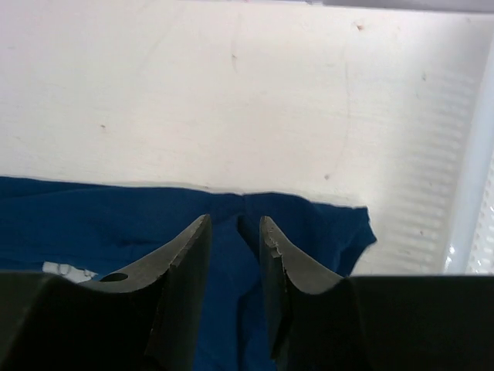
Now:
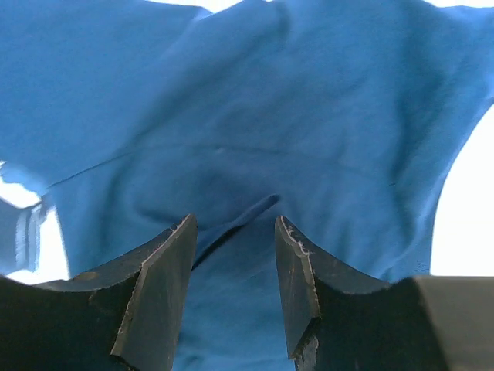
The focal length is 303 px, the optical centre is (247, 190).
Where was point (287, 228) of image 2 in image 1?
on the gripper
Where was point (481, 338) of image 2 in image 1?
on the gripper
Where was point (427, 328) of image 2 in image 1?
on the gripper
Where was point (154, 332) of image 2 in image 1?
on the gripper
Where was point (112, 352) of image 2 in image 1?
on the gripper
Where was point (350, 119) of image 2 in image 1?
hidden
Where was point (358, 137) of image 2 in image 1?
hidden
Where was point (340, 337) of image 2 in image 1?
on the gripper
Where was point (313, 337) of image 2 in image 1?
on the gripper
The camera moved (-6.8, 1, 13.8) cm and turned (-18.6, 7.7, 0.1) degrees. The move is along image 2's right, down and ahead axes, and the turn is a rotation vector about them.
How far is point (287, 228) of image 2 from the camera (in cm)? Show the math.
Same point in image 1: it moves with the camera, so can't triangulate
Depth ≈ 12.5 cm
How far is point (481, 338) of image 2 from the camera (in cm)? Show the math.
Same point in image 1: it moves with the camera, so can't triangulate
Depth ≈ 2.9 cm
